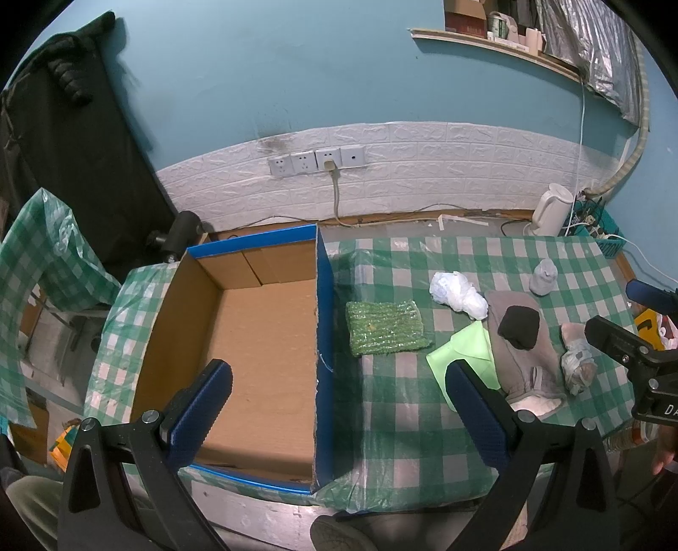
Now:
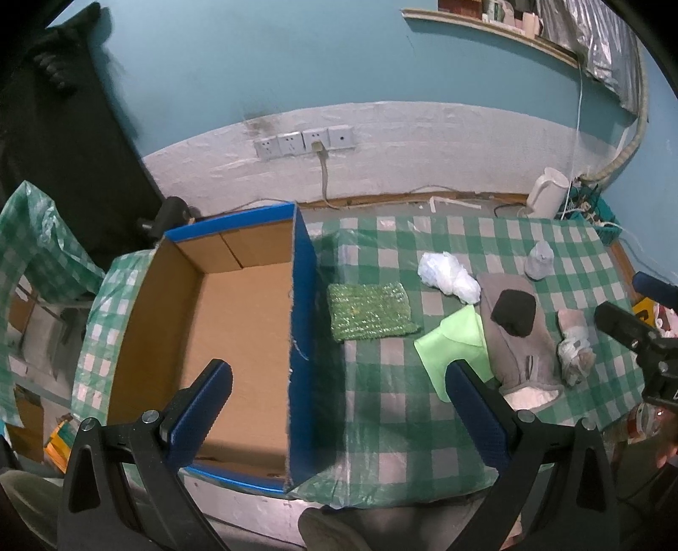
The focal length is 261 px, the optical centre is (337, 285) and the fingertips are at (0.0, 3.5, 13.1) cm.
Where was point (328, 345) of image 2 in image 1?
[346, 359]
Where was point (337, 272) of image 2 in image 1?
[354, 291]
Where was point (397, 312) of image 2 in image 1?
[411, 328]
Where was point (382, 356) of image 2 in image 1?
[397, 370]
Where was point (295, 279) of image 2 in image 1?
[319, 297]
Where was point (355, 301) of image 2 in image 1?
[372, 318]
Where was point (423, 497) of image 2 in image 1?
[434, 501]
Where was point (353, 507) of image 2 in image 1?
[368, 512]
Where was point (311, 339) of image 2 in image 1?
[332, 353]
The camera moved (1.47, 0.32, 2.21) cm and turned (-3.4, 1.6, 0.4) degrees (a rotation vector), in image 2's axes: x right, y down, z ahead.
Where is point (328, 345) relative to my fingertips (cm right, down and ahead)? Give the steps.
Match in image 1: (346, 359)
Lens distortion: too large to triangulate
Depth by eye ≈ 31.8 cm
Right of the camera = (x - centre x) * depth / focal length = (328 - 337) * 31.8 / 261 = -1.1 cm
Down from the camera = (y - centre y) * depth / focal length = (345 - 285) * 31.8 / 261 = 7.3 cm
Offset = (right, down, depth) - fingertips = (-1.1, 7.3, 31.8) - (0.0, 3.5, 13.1) = (-1.1, 3.8, 18.7) cm
Would closing now pinch that exact spot? no
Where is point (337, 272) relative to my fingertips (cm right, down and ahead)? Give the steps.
Match in image 1: (354, 291)
Lens distortion: small
Without the rotation = (354, 291) rotated by (3.4, -1.6, -0.4) degrees = (347, 275)
Shift in x = 347 - 337 = 10 px
Pixels from centre = 347 - 337 = 10 px
Depth = (focal length * move right - pixels from centre * move ahead) / shift = (261 * 1.47 - 10 * 2.21) / 10 = (383.67 - 22.1) / 10 = 361.57 / 10 = 36.2 cm
Right of the camera = (x - centre x) * depth / focal length = (337 - 337) * 36.2 / 261 = 0.0 cm
Down from the camera = (y - centre y) * depth / focal length = (272 - 285) * 36.2 / 261 = -1.8 cm
Offset = (right, down, depth) - fingertips = (0.0, -1.8, 36.2) - (0.0, 3.5, 13.1) = (0.0, -5.3, 23.1) cm
Would closing now pinch that exact spot? no
